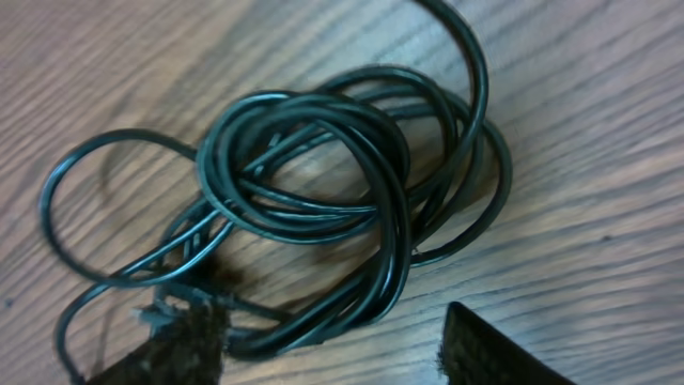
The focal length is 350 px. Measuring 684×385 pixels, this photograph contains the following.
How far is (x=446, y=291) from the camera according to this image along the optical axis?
145 mm

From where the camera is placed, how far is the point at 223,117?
0.13 m

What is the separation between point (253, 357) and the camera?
0.470 ft

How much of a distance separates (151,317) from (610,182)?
0.20 m

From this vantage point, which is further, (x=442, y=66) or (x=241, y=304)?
(x=241, y=304)

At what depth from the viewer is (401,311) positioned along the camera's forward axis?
152 mm

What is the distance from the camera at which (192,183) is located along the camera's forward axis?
0.16 m

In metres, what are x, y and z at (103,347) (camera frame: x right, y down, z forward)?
(-0.136, 0.090, 0.198)

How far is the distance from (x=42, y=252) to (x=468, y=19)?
246 mm

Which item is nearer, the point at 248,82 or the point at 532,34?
the point at 532,34

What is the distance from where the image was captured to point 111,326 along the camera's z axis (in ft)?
0.63

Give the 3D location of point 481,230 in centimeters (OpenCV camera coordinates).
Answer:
(5.4, 1.5, 13.2)

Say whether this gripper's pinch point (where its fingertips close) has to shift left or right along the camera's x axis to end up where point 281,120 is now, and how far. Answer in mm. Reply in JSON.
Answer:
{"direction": "left", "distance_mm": 20}

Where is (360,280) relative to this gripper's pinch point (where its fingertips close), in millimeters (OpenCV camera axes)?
(8, -1, 36)

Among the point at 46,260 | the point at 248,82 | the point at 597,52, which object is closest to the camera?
the point at 597,52

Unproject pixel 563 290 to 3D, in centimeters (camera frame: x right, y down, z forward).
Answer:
(8.8, 3.9, 13.4)

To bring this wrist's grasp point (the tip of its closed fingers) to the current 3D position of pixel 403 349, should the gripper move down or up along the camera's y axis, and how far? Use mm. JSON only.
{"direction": "down", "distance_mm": 36}

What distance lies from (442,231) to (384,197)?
37mm

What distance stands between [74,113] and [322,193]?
13.3 centimetres

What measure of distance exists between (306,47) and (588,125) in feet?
0.36

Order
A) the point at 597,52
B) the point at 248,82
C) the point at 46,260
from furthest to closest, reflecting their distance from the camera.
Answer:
1. the point at 46,260
2. the point at 248,82
3. the point at 597,52

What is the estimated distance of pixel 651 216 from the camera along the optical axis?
0.12m

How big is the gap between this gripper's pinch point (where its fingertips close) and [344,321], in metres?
0.04

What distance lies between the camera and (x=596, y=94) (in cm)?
11.9

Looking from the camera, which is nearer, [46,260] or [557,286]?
[557,286]

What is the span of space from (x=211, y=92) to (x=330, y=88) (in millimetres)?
55

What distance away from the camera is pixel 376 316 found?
126 mm
